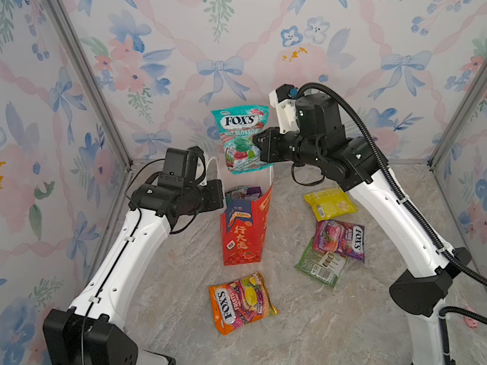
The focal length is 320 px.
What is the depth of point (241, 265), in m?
0.956
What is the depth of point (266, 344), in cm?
82.3
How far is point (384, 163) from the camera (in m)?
0.514
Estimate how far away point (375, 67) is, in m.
0.982
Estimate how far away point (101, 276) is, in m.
0.449
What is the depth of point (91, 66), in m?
0.966
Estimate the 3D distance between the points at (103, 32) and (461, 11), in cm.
97.1
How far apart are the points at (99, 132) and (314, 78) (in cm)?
73.7
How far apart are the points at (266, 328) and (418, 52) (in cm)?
89.5
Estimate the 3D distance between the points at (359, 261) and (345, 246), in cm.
5.8
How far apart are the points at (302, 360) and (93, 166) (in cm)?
85.7
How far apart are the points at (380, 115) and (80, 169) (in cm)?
98.9
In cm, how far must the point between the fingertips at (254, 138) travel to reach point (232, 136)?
6.0
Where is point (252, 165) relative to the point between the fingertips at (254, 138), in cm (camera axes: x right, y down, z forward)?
-0.4, 5.5, 4.4
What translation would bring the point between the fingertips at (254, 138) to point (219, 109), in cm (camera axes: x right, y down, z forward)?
-8.0, -7.3, 2.8
